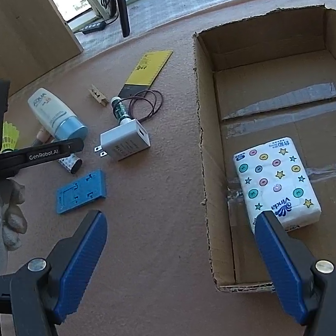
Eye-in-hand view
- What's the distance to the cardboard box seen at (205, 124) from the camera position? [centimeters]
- About 21.3 centimeters
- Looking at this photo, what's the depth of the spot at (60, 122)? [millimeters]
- About 340 millimeters
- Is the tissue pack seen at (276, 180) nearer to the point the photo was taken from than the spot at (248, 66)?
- Yes
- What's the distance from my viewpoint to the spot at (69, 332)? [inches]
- About 9.2 inches
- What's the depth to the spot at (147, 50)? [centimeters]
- About 38.9 centimeters
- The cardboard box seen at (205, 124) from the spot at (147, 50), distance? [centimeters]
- About 24.4 centimeters
